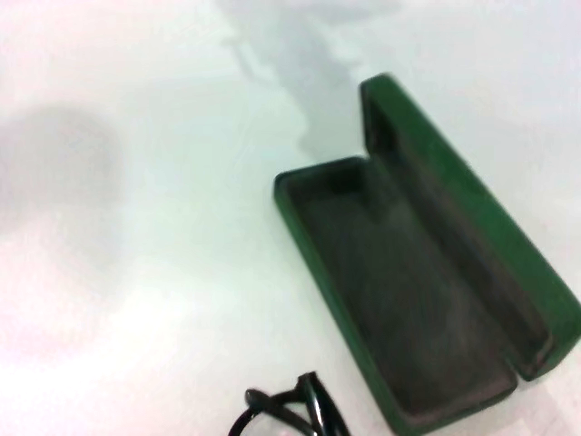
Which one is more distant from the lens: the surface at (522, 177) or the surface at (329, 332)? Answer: the surface at (522, 177)
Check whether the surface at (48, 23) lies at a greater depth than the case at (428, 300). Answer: yes
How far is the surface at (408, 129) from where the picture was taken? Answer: around 0.271m
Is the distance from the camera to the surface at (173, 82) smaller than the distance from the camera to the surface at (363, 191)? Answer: no
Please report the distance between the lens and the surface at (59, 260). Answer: around 0.294m
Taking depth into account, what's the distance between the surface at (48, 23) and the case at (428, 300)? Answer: around 0.335m
